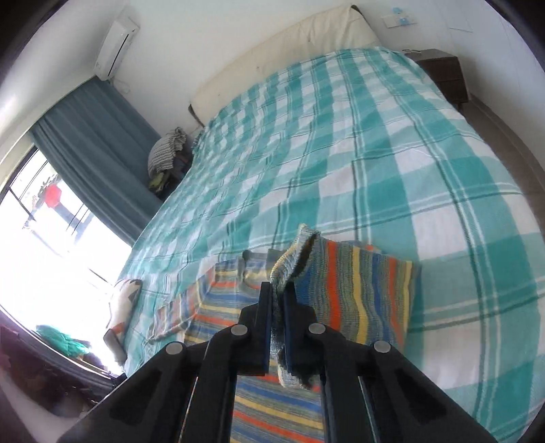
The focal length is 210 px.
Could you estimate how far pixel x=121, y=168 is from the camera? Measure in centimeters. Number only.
169.3
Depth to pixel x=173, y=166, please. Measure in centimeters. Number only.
213.2
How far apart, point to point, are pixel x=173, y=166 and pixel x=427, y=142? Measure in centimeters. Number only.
243.1
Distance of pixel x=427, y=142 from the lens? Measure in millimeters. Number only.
322
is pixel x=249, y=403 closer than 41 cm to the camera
Yep
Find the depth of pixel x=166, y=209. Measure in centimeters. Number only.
129.5
